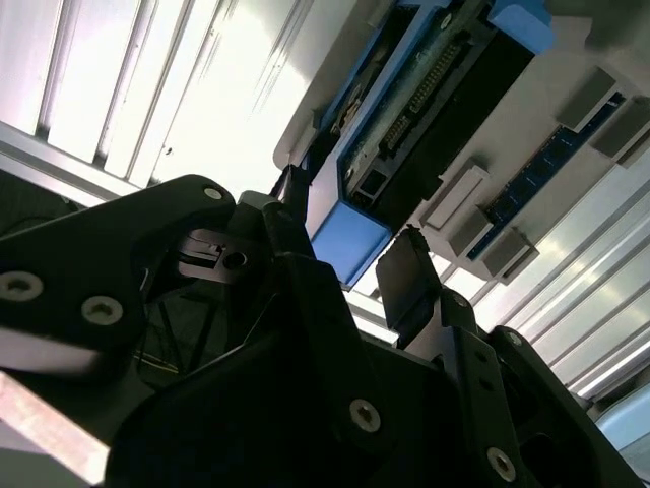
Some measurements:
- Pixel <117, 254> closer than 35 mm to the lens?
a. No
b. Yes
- a
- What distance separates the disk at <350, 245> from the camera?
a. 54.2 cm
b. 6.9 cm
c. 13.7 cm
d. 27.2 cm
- c
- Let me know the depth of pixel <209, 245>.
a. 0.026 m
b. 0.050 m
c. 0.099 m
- c
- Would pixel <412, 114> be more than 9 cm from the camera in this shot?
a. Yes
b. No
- a
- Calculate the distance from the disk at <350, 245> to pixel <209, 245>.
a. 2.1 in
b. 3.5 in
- a
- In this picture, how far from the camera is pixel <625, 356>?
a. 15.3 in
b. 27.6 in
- a
